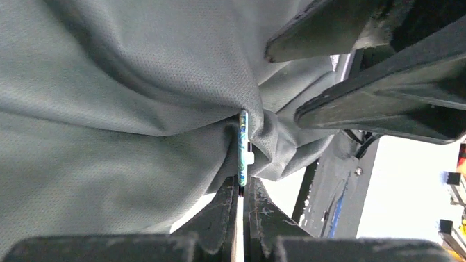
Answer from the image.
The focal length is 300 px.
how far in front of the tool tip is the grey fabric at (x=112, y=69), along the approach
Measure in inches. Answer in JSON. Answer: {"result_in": 1.3}
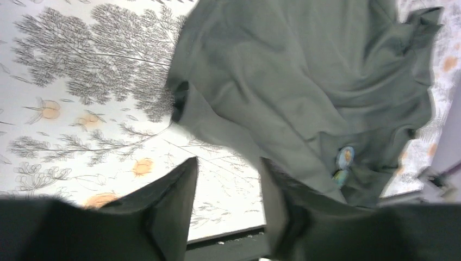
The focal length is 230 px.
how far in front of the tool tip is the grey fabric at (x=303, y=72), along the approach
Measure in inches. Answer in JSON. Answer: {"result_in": 6.7}
